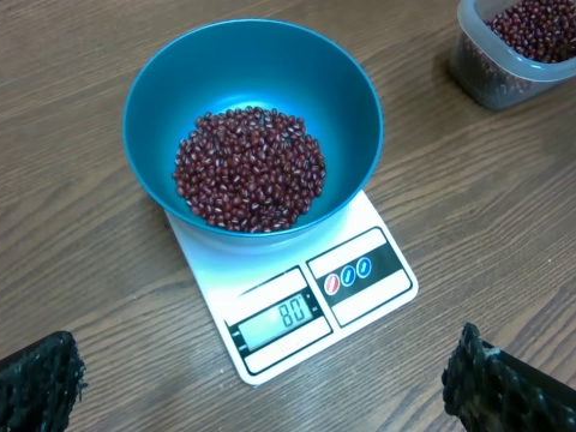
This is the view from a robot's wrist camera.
Prompt: Would a 0.092 m advance of the TCP along its approach vector fall short of the white scale at (298, 289)?
Response: Yes

Prompt: Relative to the gripper, where exactly is the blue bowl at (263, 64): left/right, above/below, ahead/behind?
Response: Left by 0.006 m / up by 0.046 m / forward by 0.256 m

Prompt: Estimate the left/right move needed to align the gripper with the white scale at (298, 289).
Response: Right by 0.020 m

